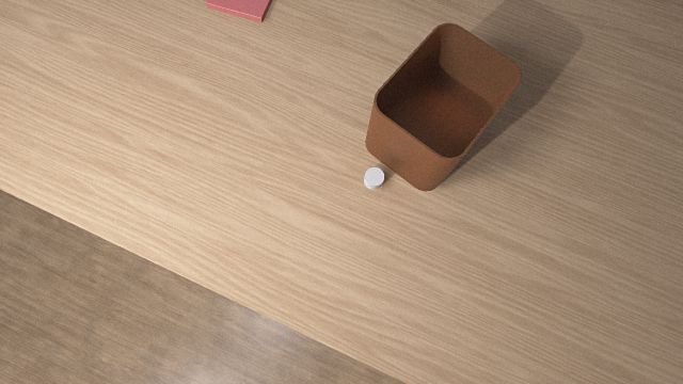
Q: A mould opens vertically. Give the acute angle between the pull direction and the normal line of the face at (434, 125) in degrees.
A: approximately 0 degrees
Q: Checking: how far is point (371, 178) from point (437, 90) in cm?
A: approximately 14.1 cm
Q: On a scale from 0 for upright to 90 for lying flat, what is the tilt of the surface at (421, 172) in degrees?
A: approximately 0 degrees
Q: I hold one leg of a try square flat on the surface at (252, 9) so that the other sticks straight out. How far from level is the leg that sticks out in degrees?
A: approximately 89 degrees
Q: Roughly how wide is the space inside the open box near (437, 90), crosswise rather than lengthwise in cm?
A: approximately 9.3 cm
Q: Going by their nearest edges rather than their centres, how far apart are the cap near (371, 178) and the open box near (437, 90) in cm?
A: approximately 1.2 cm
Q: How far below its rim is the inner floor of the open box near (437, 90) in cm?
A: approximately 8.6 cm
